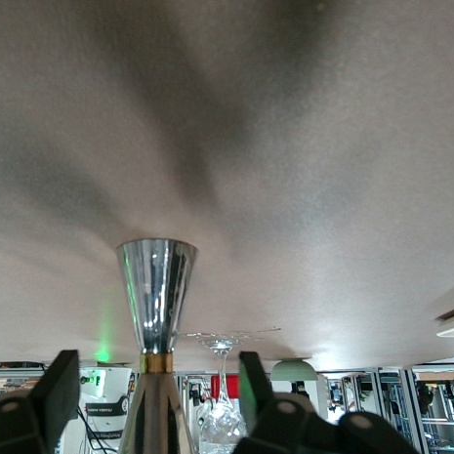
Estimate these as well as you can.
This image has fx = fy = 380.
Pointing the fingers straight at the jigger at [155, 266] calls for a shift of 1 mm left and 49 mm up.
